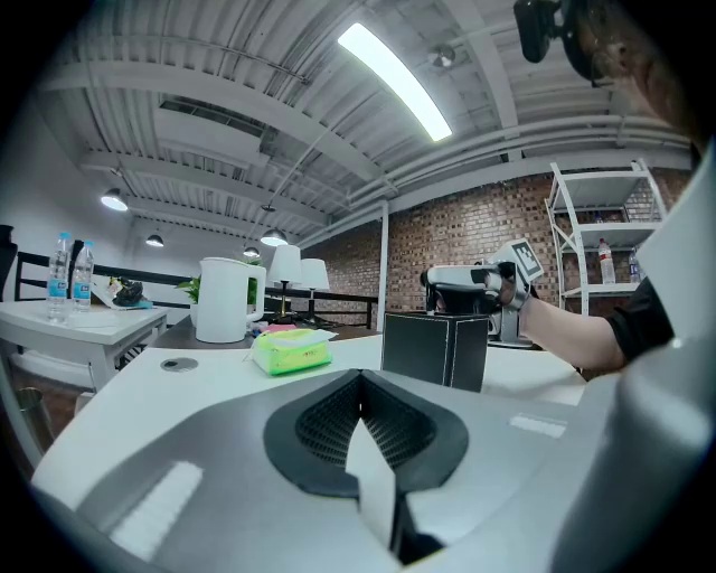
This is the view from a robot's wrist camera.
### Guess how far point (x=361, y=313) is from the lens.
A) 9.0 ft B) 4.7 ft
A)

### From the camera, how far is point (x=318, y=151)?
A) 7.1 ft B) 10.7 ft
A)

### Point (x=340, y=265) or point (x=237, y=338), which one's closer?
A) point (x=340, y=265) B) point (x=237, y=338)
B)

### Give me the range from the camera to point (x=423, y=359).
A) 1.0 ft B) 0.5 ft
B)

